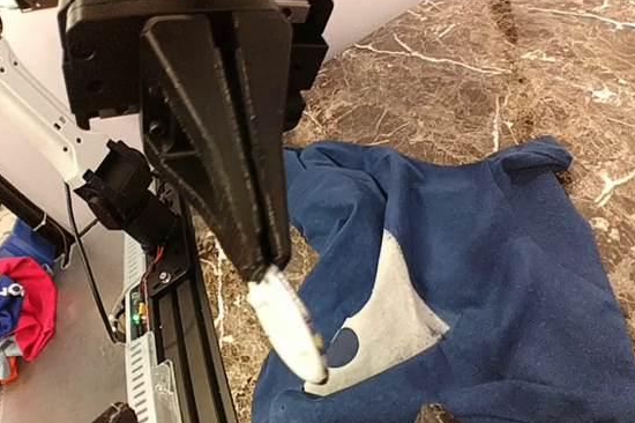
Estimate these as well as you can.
[INFO] the brooch real-world length (inches): 1.3
[INFO] the garment depth estimate (inches): 9.1
